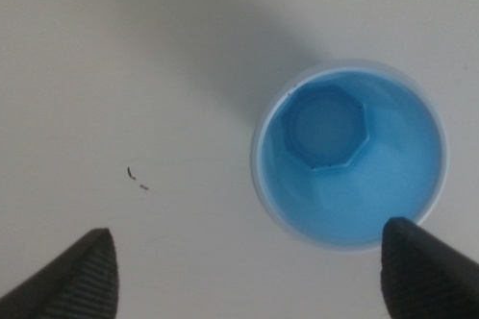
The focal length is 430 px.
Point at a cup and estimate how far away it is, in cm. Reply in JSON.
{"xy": [349, 156], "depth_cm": 22.9}
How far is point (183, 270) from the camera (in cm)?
25.5
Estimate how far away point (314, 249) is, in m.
0.247
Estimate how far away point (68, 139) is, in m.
0.247
